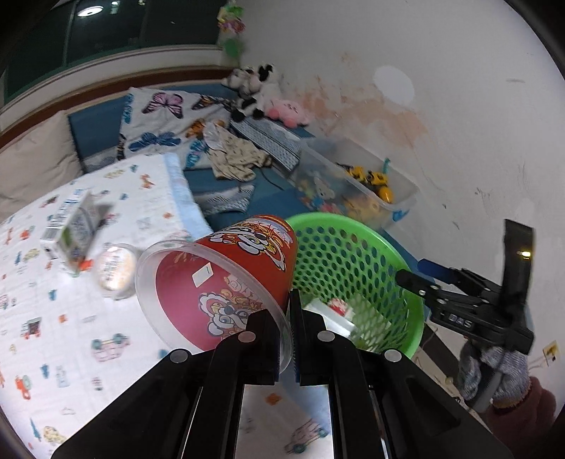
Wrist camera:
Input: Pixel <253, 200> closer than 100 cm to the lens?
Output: Yes.
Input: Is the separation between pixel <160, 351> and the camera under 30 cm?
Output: Yes.
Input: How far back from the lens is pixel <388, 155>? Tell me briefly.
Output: Seen from the camera, pixel <388, 155> lies at a depth of 77.7 cm.
